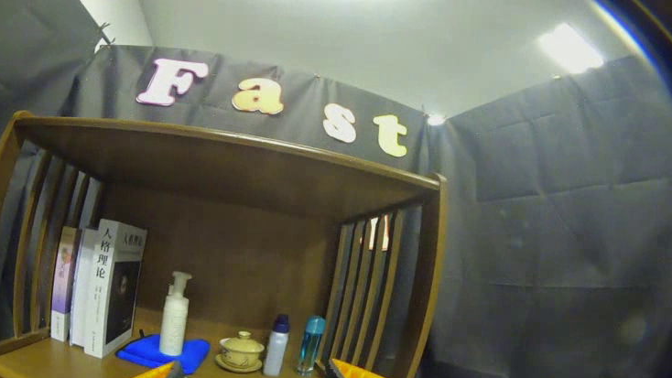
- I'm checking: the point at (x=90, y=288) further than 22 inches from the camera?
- Nope
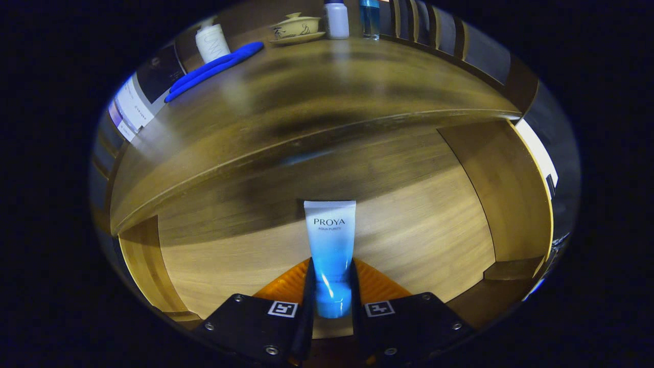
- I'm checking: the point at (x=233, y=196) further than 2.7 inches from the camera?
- Yep
